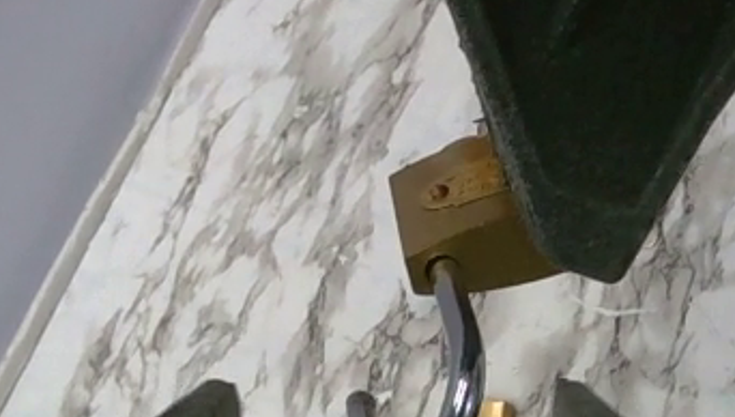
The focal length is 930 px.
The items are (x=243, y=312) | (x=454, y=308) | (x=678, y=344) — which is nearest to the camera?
(x=454, y=308)

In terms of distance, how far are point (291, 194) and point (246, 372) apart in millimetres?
106

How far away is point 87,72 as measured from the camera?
0.676 m

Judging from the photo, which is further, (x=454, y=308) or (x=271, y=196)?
(x=271, y=196)

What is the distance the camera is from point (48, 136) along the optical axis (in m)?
0.665

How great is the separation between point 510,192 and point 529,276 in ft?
0.043

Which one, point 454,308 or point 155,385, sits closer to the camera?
point 454,308

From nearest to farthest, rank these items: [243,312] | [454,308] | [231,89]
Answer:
1. [454,308]
2. [243,312]
3. [231,89]

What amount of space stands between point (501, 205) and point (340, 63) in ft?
1.420

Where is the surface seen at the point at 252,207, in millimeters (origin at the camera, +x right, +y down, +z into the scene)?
(-66, 1, 556)

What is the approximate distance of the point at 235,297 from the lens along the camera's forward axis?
52.8 centimetres

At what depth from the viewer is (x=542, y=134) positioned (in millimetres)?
121

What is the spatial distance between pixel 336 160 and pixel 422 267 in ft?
1.273

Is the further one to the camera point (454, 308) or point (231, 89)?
point (231, 89)

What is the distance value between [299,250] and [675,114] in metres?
0.403

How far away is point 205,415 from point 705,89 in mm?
78

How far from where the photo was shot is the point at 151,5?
0.697m

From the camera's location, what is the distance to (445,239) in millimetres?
140

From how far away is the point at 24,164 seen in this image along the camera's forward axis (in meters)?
0.658

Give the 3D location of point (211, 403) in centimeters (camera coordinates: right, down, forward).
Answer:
(-2.2, 2.8, 13.3)

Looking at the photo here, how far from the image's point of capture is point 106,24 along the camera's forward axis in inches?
26.67

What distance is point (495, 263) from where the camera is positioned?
0.461 feet

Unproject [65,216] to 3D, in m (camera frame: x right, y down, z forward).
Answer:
(-0.214, 0.007, 0.683)
